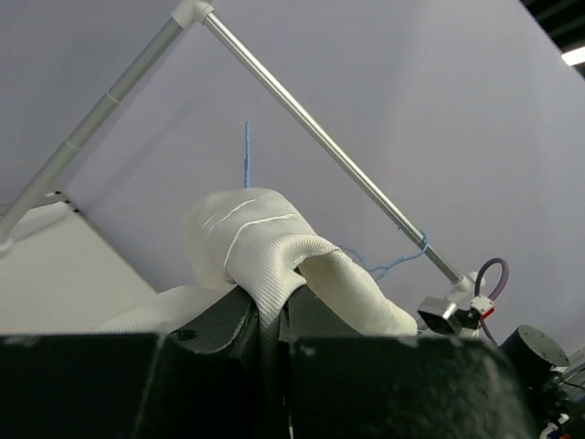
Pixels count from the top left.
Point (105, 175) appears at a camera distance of 32 in.
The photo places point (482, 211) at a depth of 29 in.
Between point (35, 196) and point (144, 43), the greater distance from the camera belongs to point (144, 43).
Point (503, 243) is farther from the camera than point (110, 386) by 28 in.
